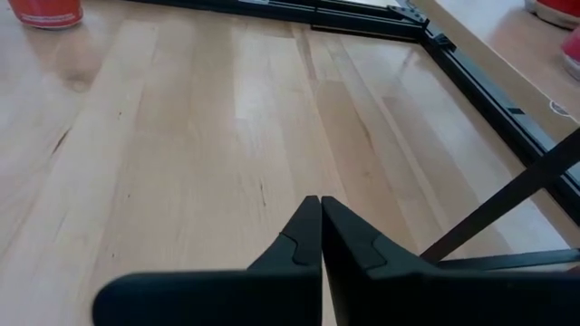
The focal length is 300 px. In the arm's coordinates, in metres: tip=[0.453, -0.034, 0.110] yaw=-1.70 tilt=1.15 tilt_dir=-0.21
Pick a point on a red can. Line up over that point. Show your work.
Red can: at (43, 14)
Going straight down, the gripper lands at: (273, 313)
Error right in the picture ≈ -0.270 m
Error up in the picture ≈ 0.273 m
Picture right, in the arm's axes = (cos(yaw), sin(yaw)) = (cos(-1.70), sin(-1.70)) = (-0.129, -0.992)
Picture up, in the arm's axes = (-sin(yaw), cos(yaw)) = (0.992, -0.129)
Move = error right * picture right + error up * picture up = -0.270 * (-0.129, -0.992) + 0.273 * (0.992, -0.129) = (0.306, 0.233) m
Target = tip + move = (0.453, -0.034) + (0.306, 0.233) = (0.759, 0.199) m
Distance to move = sqrt(0.306^2 + 0.233^2) = 0.385 m
Lined up to begin with (within 0.02 m)? 0.385 >= 0.02, so no
